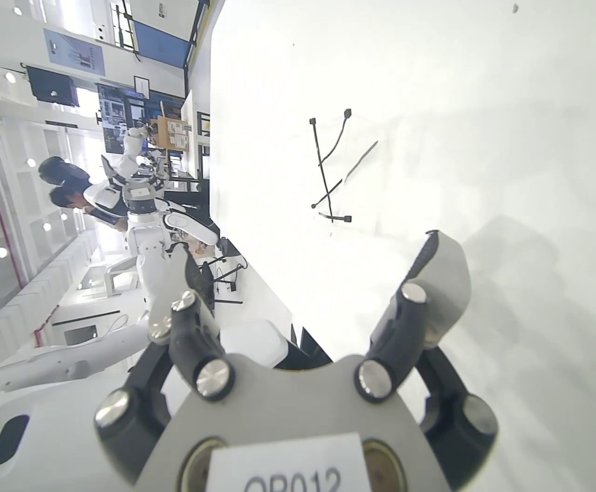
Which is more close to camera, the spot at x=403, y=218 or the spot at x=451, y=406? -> spot at x=451, y=406
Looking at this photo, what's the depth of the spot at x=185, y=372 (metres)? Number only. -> 0.06
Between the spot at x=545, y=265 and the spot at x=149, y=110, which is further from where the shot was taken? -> spot at x=149, y=110
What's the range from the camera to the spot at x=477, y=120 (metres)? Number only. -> 0.12
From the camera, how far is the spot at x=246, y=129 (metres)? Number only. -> 0.44
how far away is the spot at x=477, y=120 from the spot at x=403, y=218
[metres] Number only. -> 0.07
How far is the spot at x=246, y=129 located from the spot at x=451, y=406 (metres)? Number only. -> 0.50
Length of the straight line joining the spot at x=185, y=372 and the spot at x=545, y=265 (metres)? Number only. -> 0.16
